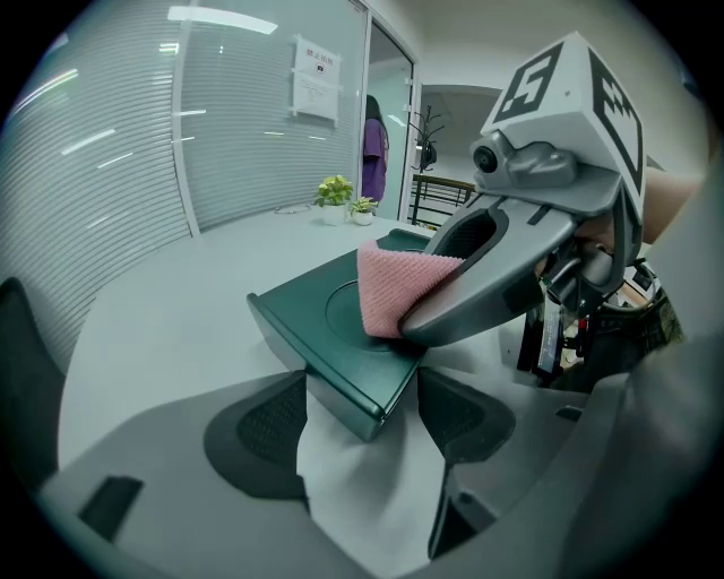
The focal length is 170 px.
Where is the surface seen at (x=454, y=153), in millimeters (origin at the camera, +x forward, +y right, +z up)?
(2532, 1774, 2614)

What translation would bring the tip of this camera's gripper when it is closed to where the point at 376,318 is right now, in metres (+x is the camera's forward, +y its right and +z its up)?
(0.004, 0.002, 0.034)

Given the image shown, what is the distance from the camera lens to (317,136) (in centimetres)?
73.3

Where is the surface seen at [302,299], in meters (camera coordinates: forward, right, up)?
(0.138, -0.049, -0.008)

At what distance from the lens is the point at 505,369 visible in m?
0.145

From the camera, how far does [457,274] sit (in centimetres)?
9.7

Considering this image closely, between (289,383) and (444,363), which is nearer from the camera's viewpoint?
(289,383)

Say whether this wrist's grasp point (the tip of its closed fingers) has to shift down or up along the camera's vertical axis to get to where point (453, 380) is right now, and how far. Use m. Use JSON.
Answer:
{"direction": "up", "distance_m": 0.021}

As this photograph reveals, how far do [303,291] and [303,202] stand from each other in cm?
92.7

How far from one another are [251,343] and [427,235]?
1.713 ft

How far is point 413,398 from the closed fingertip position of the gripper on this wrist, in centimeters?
5.8

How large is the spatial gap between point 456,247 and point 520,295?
0.206 ft

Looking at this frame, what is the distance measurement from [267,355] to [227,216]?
760mm

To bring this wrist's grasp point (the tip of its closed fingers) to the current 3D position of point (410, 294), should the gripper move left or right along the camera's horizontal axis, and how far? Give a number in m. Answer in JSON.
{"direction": "right", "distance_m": 0.022}

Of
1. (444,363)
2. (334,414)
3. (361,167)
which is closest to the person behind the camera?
(334,414)

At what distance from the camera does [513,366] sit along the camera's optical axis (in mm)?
146

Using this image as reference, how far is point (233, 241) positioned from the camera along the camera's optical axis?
41.7 cm

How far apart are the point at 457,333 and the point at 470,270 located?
39mm

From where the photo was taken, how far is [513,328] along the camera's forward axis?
194mm

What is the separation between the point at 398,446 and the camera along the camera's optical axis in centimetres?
9.8

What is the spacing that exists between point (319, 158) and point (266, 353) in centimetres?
105.4

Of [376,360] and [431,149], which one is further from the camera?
[431,149]

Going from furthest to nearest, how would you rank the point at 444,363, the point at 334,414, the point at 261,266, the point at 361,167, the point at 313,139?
the point at 361,167 → the point at 313,139 → the point at 261,266 → the point at 444,363 → the point at 334,414

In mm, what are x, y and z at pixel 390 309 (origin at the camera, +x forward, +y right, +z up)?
(110, 19, -13)

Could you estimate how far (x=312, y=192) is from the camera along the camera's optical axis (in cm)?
89.8

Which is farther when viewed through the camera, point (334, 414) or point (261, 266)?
point (261, 266)

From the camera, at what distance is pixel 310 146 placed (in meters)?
0.737
